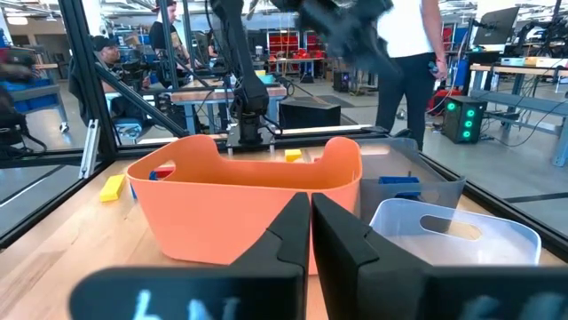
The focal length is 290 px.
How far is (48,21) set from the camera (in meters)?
3.850

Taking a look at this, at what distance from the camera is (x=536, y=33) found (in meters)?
3.267

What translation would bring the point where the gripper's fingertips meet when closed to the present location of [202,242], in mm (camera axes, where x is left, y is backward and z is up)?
(101, -214, -77)

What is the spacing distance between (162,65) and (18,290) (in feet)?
7.647

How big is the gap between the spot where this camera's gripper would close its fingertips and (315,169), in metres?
0.334

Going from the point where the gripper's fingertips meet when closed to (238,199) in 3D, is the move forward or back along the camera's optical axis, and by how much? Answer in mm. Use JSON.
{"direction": "forward", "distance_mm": 176}

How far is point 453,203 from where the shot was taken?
0.364 meters

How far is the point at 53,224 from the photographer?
1.474 ft

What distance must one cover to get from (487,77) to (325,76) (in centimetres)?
263.9

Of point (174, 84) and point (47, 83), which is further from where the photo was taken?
point (47, 83)

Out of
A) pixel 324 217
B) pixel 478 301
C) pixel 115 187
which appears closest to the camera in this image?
pixel 478 301

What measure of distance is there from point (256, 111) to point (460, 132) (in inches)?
129.98

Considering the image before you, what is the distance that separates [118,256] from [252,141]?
1.383ft

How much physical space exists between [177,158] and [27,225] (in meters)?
0.261

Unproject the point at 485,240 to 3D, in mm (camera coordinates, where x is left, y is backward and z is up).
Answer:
(-216, -303, -88)

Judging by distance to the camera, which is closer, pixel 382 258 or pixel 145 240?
pixel 382 258

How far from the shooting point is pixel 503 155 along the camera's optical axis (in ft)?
9.550

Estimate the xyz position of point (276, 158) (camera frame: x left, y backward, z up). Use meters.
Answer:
(0.015, -0.684, -0.002)

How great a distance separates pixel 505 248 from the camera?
289 millimetres

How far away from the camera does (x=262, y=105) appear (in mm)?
733

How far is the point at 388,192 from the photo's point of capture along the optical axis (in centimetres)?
36.3

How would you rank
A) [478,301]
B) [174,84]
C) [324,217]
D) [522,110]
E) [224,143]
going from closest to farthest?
[478,301]
[324,217]
[224,143]
[174,84]
[522,110]

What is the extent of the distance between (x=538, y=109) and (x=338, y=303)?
3762mm

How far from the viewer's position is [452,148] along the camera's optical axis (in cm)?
314.3

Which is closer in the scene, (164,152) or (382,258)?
(382,258)

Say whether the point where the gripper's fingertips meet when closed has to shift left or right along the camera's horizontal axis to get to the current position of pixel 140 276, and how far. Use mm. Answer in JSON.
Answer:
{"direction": "left", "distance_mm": 27}

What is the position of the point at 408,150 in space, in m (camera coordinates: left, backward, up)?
(-0.233, -0.528, 0.013)
